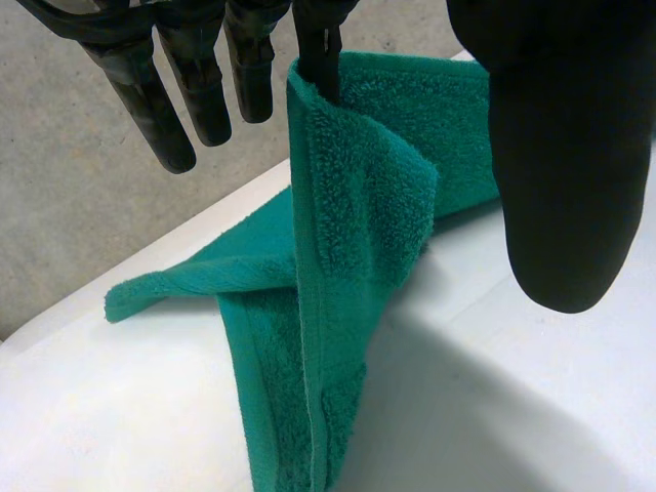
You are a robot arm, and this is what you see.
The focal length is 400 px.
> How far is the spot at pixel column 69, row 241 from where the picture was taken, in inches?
23.8 inches
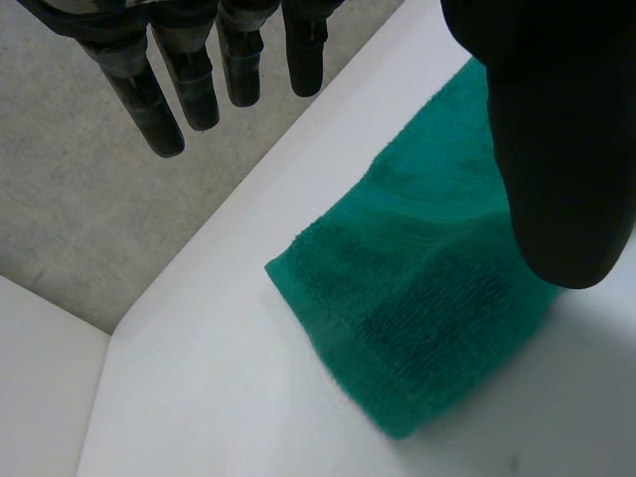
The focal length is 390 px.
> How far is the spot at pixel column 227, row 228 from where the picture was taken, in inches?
21.2 inches
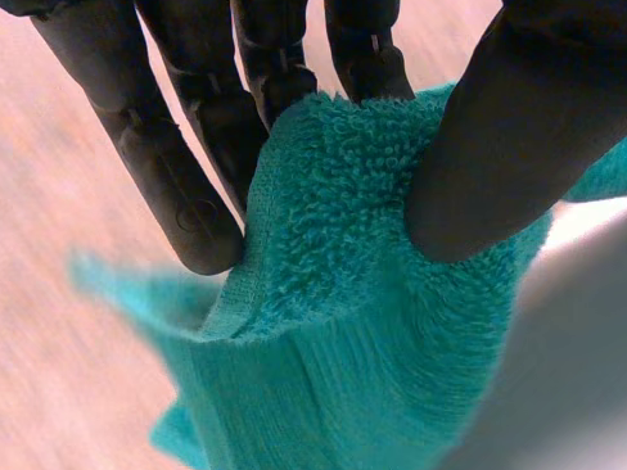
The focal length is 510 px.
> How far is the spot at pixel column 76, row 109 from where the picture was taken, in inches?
22.8 inches
